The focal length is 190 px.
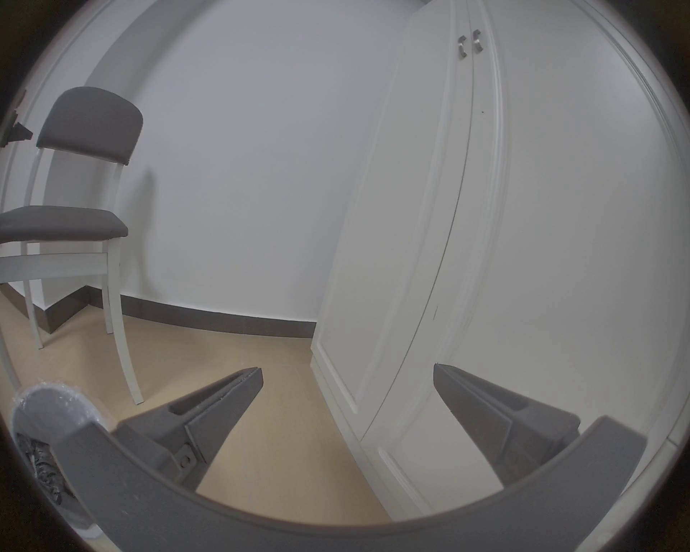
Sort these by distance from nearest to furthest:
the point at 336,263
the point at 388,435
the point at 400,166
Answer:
the point at 388,435, the point at 400,166, the point at 336,263

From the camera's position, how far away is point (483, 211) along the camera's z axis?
210 millimetres

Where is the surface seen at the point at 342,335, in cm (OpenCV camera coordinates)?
(-0.5, 15.5, 48.4)

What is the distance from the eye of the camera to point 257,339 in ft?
2.454

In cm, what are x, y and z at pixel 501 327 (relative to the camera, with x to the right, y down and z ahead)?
(18.2, 5.8, 17.1)

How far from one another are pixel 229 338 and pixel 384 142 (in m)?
0.909

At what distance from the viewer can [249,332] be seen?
75.5 cm

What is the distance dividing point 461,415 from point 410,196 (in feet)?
1.200

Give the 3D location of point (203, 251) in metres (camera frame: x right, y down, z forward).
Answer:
(-0.537, -0.097, 0.599)

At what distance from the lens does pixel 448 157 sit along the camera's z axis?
266 mm

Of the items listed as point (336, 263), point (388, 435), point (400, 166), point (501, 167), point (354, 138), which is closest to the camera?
point (501, 167)

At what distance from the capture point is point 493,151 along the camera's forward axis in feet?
0.633

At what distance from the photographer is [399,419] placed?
0.265m

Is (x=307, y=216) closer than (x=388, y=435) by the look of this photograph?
No

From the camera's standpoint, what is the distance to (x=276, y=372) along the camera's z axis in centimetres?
60.2

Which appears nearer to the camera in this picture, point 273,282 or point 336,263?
point 336,263

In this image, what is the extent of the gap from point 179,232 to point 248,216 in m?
0.278

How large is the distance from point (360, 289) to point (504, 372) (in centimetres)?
33.4

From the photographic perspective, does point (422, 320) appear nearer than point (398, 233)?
Yes

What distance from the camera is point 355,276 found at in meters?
0.479

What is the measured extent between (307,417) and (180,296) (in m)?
0.659

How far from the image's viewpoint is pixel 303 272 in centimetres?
79.8

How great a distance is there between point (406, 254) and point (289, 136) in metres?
0.679
